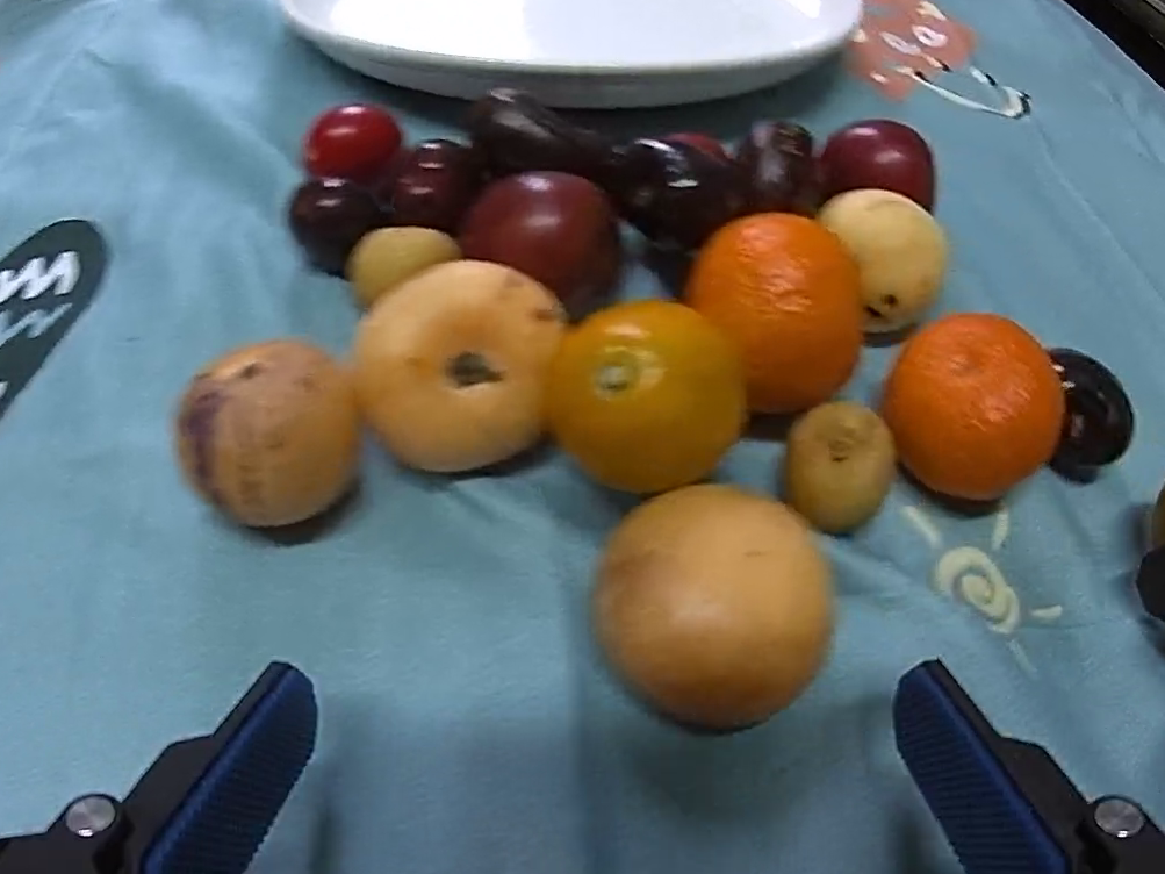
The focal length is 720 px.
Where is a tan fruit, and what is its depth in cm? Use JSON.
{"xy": [709, 597], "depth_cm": 11.4}
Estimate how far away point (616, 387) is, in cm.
12.2
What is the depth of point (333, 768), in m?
0.120
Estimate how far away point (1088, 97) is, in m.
0.290
